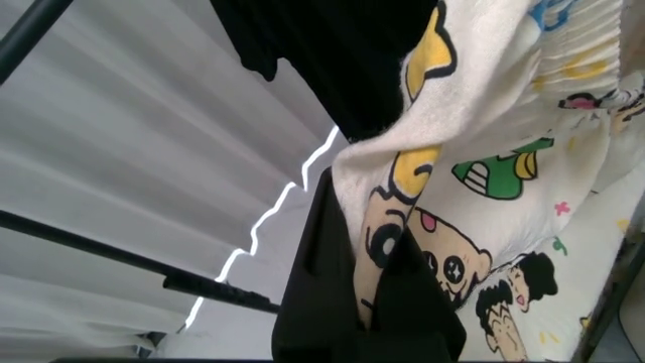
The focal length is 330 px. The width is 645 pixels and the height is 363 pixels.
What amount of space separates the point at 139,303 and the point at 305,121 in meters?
1.123

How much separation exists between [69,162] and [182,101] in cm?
42.4

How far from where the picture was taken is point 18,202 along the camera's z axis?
104.6 centimetres

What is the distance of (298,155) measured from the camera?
5.369ft

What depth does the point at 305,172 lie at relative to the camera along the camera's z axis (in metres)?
1.675

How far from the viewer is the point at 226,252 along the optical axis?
1622 mm

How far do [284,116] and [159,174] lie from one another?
0.577 m

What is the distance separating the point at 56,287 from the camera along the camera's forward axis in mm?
1212

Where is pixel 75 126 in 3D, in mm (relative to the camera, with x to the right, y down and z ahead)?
(-798, -185, 1049)

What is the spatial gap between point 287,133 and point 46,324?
123.2 cm

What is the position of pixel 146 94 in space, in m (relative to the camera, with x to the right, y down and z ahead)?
(-0.604, -0.310, 1.126)

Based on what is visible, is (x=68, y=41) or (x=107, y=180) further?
(x=107, y=180)

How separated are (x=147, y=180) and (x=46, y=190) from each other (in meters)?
0.308

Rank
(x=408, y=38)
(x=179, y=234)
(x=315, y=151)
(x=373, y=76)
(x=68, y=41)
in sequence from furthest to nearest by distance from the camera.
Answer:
1. (x=315, y=151)
2. (x=179, y=234)
3. (x=68, y=41)
4. (x=373, y=76)
5. (x=408, y=38)

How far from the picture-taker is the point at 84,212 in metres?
1.172

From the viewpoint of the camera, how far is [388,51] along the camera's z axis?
0.626 metres

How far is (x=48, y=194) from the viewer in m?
1.085

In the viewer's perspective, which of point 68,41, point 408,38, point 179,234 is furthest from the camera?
point 179,234

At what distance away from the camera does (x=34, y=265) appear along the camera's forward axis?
3.753ft

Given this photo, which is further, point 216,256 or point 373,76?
point 216,256

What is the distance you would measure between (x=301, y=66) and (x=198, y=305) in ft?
4.632

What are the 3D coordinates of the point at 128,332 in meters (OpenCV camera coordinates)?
(-0.894, 0.690, 1.505)

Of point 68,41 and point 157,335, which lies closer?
point 68,41
